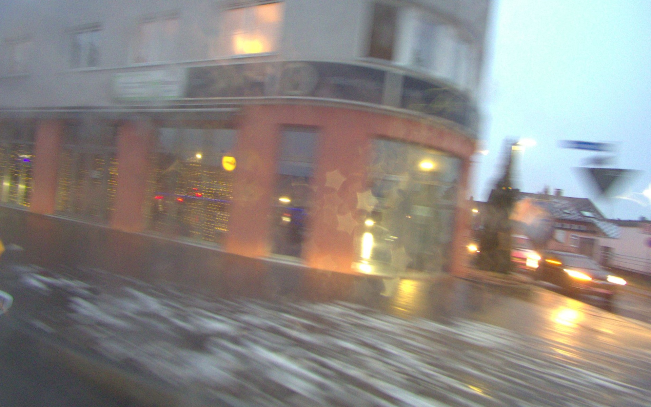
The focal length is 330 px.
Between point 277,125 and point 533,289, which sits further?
point 533,289

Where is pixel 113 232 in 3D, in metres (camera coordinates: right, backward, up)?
(-5.81, -9.10, -0.53)

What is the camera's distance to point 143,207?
8945 millimetres

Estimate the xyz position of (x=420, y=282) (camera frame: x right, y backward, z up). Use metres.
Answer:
(2.09, -7.43, -1.49)

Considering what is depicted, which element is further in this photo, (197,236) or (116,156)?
(116,156)

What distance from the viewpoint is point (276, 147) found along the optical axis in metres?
7.27

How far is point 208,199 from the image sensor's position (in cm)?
821

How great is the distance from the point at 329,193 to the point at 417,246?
3730 millimetres

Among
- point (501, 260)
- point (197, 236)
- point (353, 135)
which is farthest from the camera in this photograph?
point (501, 260)

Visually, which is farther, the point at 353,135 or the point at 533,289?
the point at 533,289

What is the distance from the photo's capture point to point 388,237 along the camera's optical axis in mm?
9610

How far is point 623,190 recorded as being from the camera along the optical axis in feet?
21.0

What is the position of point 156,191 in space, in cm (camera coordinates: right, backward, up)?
(-461, -905, 56)

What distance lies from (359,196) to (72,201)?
906cm

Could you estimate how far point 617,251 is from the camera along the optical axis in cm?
2447

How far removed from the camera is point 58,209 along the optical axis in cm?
1057

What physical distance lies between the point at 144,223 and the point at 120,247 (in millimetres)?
938

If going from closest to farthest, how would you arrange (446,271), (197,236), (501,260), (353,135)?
1. (353,135)
2. (197,236)
3. (446,271)
4. (501,260)

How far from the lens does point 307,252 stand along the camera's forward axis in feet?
23.3

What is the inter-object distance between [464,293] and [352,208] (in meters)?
2.94

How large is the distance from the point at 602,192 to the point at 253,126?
23.9 feet

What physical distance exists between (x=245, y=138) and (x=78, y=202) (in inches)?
252

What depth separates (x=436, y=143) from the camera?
753 centimetres
